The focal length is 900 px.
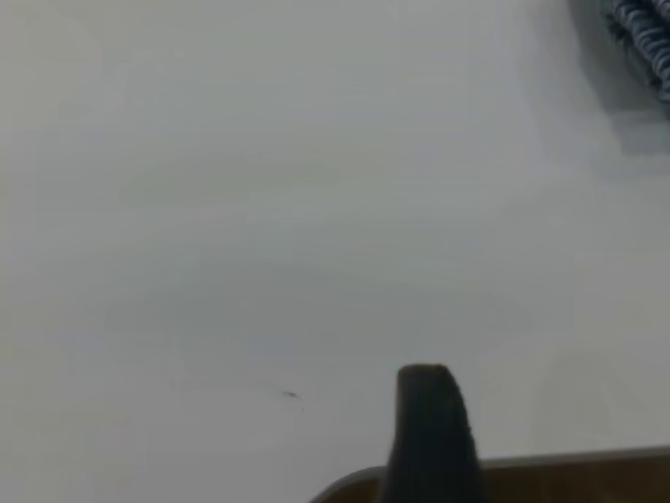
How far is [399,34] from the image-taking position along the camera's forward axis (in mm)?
504

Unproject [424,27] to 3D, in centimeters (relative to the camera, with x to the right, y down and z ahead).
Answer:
(5.0, -12.6, 50.4)

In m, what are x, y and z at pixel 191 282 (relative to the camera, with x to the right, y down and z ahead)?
(-0.072, 0.015, 0.448)

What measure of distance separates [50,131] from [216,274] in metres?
0.140

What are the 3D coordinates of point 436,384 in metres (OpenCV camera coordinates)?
(0.013, 0.018, 0.119)

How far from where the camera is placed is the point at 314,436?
0.401m

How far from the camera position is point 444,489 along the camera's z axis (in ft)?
0.311

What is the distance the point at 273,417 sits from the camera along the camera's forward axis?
1.337 ft

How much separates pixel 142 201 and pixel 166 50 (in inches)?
4.03

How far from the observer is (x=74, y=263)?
46.0cm

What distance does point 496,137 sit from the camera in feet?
1.520

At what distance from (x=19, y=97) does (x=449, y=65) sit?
0.247 metres

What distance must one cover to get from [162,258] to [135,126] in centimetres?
8.8

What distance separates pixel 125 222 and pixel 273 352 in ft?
0.370

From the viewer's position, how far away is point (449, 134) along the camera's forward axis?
469 millimetres

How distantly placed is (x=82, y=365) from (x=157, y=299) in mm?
47

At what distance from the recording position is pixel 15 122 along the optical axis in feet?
1.667

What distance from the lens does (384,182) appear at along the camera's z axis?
1.515ft
